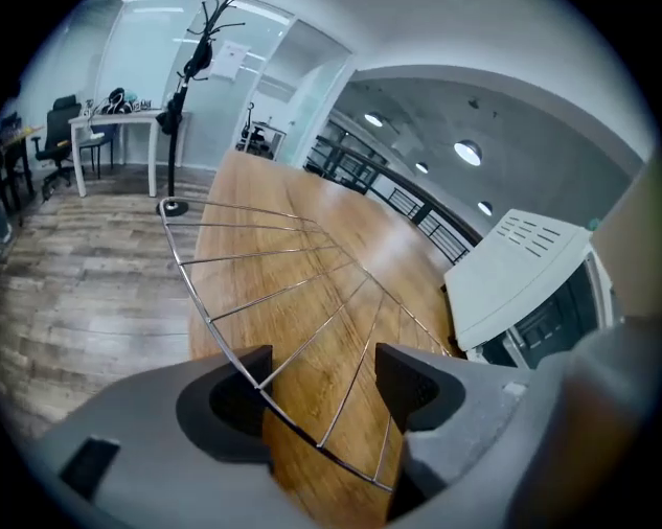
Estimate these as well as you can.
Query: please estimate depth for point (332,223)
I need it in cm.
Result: 31.0 cm, roughly.
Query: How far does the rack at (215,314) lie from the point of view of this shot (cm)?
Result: It's roughly 10.2 cm from the lens.
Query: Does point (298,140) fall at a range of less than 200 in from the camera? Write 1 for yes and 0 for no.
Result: 1
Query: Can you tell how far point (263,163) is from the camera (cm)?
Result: Depth: 38.1 cm.
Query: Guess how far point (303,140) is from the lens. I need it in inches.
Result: Point (303,140) sits about 81.6 in away.
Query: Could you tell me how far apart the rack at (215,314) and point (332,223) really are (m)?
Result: Just about 0.257 m.
